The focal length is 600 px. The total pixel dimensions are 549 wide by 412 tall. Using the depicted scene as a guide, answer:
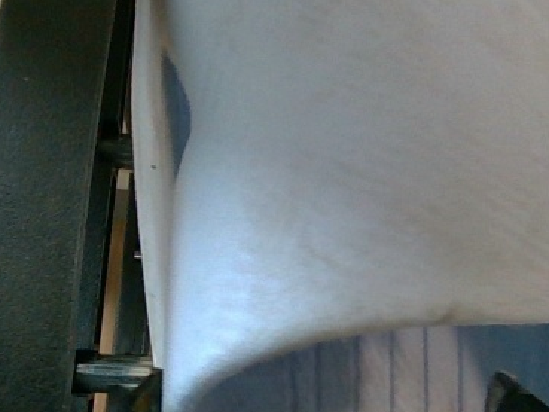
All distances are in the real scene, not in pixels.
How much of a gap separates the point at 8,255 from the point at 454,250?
5.9 centimetres

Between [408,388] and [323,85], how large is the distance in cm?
6.9

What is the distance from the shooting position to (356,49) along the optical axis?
3.19 inches

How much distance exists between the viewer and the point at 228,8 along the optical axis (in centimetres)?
8.8

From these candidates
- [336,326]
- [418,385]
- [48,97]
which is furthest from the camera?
[418,385]

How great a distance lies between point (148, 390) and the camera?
0.087 metres

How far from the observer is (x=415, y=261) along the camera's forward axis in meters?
0.070

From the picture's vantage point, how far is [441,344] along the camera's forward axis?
12.3 centimetres

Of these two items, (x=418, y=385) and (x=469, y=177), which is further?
(x=418, y=385)

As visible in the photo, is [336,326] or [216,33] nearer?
[336,326]

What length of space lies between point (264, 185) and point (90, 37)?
0.125 feet

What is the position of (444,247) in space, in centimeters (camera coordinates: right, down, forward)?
(2.0, 0.5, 7.2)

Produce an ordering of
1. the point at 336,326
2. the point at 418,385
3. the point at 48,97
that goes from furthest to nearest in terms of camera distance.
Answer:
the point at 418,385 → the point at 48,97 → the point at 336,326

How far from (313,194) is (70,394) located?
0.138ft

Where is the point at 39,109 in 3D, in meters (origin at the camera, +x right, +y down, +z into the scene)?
(-0.034, -0.014, 0.088)

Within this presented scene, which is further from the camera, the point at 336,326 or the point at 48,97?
the point at 48,97

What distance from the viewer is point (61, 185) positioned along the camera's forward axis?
0.277ft

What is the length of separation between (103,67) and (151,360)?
0.149 ft

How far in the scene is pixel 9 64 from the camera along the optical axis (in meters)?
0.089

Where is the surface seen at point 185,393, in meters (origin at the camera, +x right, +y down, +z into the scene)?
(-0.012, 0.025, 0.076)

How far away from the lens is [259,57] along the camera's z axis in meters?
0.083

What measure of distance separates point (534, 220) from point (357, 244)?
0.085ft

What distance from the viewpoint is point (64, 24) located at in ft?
0.301
